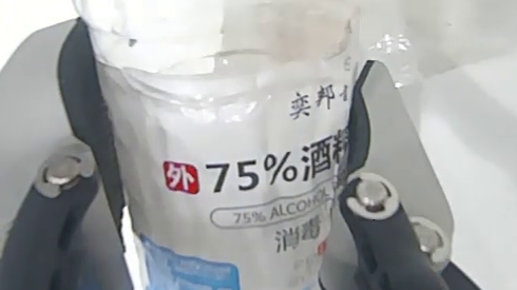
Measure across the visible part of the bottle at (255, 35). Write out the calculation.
True size ≈ 5.3 cm
Opposite edges: (91, 40), (358, 33)
Size in pixels = sqrt((358 - 91)^2 + (40 - 33)^2) = 267 px
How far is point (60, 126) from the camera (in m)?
0.092
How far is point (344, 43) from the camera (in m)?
0.100
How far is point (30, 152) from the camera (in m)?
0.090
